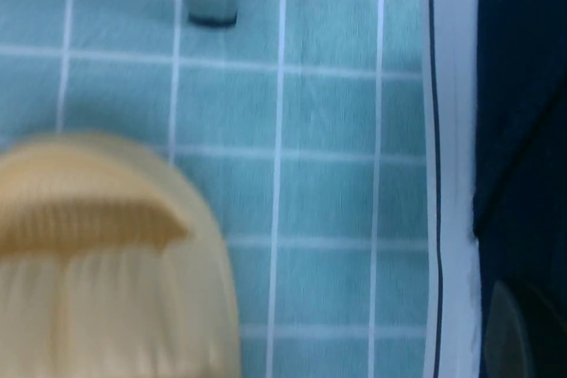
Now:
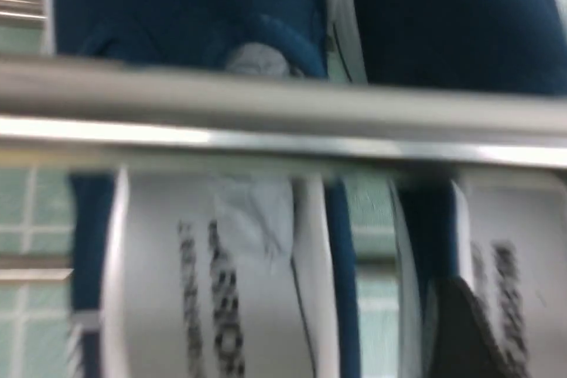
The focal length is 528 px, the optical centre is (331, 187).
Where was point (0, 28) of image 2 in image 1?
out of view
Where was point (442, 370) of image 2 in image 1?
on the gripper
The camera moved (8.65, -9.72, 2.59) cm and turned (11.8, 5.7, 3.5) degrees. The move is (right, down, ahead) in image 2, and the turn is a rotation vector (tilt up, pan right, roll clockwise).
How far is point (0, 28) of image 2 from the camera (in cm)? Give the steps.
Same point in image 1: out of view, so can't triangulate
Estimated depth ≈ 26.8 cm
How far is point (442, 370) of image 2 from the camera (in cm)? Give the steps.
Same point in image 1: it moves with the camera, so can't triangulate
Estimated depth ≈ 8.4 cm
